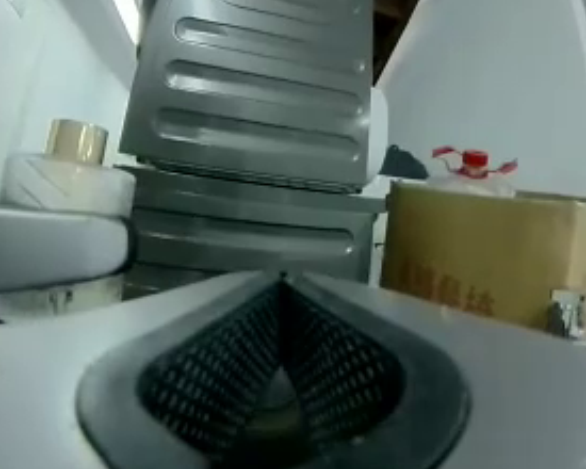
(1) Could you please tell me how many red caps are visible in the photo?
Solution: There is one red cap visible.
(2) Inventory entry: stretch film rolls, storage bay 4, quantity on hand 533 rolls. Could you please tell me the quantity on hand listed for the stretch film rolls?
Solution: 533 rolls
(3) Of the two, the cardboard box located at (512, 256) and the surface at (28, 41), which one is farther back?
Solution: the surface at (28, 41)
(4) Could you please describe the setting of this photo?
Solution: It looks like an indoor storage or work area with pale walls and items stacked close together.
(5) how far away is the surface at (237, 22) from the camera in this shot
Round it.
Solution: 0.5 meters
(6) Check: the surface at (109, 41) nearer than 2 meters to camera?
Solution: no
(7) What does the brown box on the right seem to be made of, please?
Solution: It seems to be cardboard.
